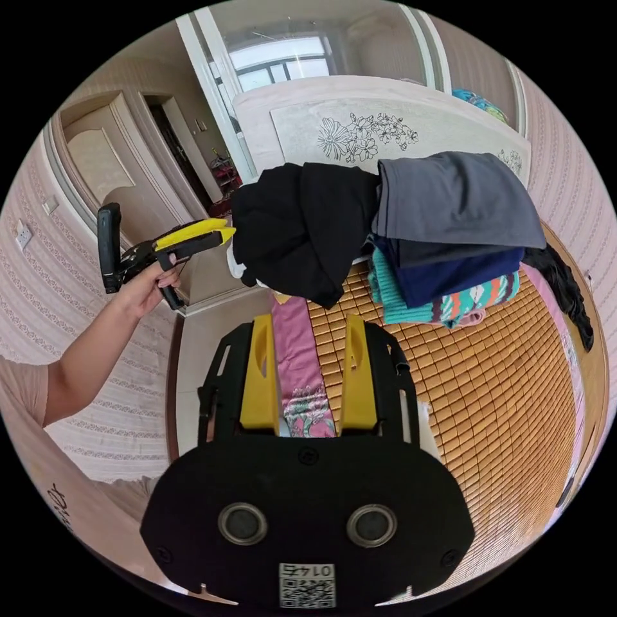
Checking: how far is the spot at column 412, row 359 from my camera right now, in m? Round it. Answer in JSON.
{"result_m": 0.42}
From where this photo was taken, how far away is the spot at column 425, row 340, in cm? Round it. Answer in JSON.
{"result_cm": 44}
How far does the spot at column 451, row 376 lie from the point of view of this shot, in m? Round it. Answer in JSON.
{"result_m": 0.38}
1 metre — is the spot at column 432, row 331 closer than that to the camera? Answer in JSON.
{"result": true}
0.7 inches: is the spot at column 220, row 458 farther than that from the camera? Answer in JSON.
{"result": true}
